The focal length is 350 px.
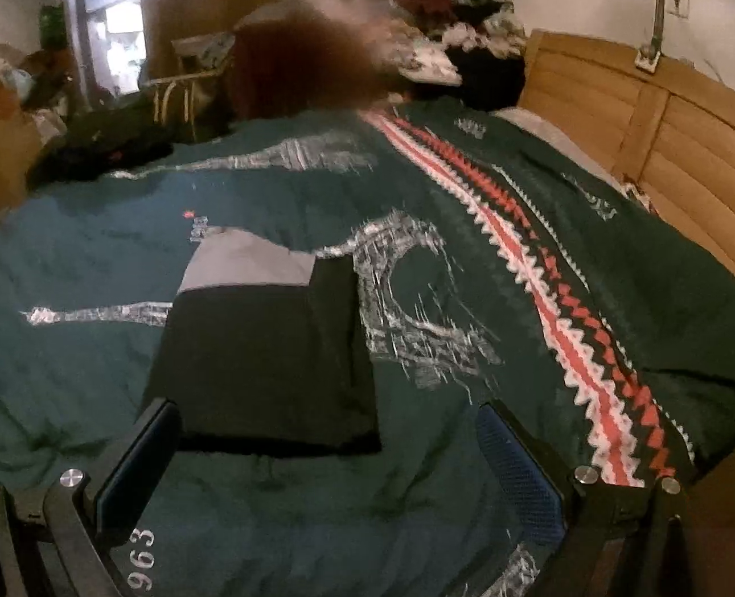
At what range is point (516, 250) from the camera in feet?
1.873

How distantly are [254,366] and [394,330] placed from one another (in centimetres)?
18.4

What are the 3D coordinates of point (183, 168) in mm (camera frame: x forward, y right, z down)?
(809, -489, -359)

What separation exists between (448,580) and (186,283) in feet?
1.615

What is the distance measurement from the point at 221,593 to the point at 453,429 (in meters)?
0.286

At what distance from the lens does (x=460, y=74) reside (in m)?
1.165

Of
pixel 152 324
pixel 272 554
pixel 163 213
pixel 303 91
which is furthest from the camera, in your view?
pixel 303 91

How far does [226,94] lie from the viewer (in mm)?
963

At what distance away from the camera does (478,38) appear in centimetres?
112.0

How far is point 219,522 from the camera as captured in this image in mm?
258

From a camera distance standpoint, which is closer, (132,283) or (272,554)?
(272,554)

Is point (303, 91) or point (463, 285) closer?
point (463, 285)

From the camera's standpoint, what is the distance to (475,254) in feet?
1.838

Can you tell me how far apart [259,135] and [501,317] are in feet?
3.030

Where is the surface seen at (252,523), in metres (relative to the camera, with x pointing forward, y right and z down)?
(0.263, -0.101, 0.209)

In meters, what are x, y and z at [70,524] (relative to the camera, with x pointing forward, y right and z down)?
(0.042, -0.062, 0.049)

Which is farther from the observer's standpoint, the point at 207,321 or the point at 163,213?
the point at 163,213

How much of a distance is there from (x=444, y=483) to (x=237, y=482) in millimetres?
205

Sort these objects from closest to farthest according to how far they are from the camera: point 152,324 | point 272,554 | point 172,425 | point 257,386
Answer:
point 172,425
point 272,554
point 257,386
point 152,324

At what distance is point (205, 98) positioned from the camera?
2.967 feet

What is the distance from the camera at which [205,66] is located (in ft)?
4.161

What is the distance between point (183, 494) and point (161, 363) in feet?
0.509

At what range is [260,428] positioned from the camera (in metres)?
0.317
